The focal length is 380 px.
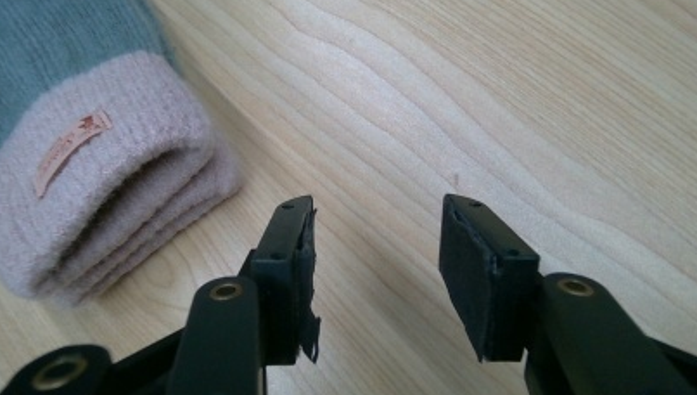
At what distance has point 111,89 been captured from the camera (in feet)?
0.408

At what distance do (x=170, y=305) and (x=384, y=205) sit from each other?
8.9cm

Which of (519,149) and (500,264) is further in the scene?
(519,149)

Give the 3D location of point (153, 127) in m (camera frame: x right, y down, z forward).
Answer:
(-0.060, -0.022, 0.115)

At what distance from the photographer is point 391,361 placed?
0.426 feet

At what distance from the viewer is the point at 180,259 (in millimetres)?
144

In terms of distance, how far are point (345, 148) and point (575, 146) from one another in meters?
0.089

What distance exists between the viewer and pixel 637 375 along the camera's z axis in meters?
0.049

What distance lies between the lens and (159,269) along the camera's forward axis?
0.471ft

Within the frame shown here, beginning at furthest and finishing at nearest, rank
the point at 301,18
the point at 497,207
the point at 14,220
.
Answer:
the point at 301,18 > the point at 497,207 > the point at 14,220

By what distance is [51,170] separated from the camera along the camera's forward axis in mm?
113

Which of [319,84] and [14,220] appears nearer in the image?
[14,220]

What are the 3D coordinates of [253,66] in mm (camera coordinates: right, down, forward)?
(-42, -57, 164)

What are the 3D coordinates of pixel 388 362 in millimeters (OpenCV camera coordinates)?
(14, 57, 130)

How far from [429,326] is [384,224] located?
40 millimetres

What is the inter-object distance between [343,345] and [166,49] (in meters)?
0.145

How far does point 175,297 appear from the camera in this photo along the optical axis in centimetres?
14.0

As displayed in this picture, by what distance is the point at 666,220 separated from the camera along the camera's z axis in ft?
0.446

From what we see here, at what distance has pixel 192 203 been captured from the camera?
13.6 cm

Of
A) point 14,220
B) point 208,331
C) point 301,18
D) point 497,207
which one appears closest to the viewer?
point 208,331

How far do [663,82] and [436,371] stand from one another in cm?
14.4

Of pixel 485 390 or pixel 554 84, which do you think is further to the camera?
pixel 554 84

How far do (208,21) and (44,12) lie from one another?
71mm
